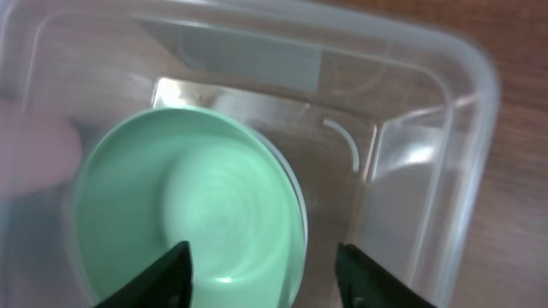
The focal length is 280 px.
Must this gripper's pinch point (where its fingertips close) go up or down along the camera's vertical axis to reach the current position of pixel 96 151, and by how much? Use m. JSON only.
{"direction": "up", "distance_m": 0.035}

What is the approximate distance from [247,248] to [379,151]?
0.344 ft

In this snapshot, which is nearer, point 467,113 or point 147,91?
point 467,113

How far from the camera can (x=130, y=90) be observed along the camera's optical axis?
209mm

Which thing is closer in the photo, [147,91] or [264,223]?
[264,223]

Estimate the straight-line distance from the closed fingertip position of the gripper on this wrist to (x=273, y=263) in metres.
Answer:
0.07

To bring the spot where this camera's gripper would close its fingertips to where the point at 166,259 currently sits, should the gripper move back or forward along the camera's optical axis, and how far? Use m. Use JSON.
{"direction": "back", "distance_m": 0.019}

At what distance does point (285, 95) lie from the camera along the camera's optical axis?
0.19 m

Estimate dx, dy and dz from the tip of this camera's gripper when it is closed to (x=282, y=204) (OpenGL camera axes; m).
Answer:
(0.006, 0.005, -0.067)

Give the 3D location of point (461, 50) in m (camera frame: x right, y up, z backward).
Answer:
(0.118, 0.064, -0.171)

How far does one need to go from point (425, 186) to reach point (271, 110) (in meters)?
0.11

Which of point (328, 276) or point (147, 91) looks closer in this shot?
point (328, 276)

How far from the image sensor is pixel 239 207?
0.17 m

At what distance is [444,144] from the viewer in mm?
173

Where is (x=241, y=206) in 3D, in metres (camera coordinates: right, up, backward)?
(-0.019, -0.034, -0.174)

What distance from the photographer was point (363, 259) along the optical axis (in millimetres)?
78

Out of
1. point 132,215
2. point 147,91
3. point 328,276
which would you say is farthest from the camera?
point 147,91

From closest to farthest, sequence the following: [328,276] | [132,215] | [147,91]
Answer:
[132,215] → [328,276] → [147,91]

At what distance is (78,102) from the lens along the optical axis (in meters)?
0.22

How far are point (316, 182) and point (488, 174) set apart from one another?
0.345ft

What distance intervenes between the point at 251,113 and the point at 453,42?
0.14 meters

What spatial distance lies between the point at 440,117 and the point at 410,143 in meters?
0.02

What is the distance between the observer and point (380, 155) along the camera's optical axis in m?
0.18

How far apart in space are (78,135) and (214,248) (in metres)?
0.14

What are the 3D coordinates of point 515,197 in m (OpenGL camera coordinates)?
(0.148, -0.027, -0.167)

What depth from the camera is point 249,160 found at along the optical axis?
6.68 inches

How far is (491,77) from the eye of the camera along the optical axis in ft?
0.55
